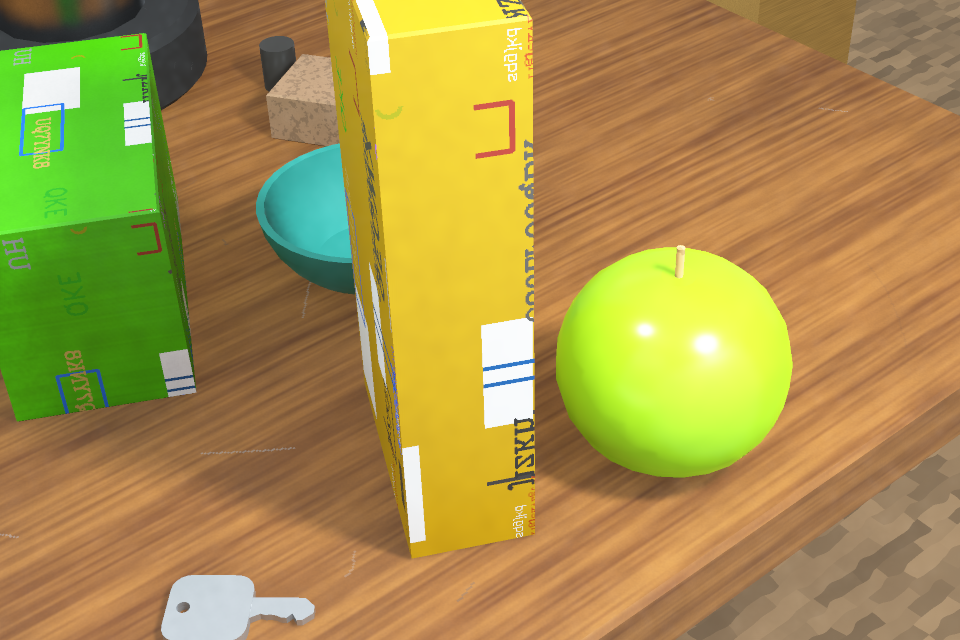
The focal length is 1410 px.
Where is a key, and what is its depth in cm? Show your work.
Location: (225, 608)
Opposite edges: (166, 607), (314, 607)
Size in pixels = 314 - 166 = 148 px
Physical size: about 4.3 cm
Depth = focal length * physical size / size in pixels = 1410 * 4.3 / 148 = 41.0 cm
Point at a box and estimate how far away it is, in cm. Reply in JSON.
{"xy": [88, 232], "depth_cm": 43.6}
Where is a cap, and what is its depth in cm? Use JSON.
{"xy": [276, 58], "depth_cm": 63.3}
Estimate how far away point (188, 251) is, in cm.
55.0
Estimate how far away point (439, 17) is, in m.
0.322
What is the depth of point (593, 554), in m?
0.422
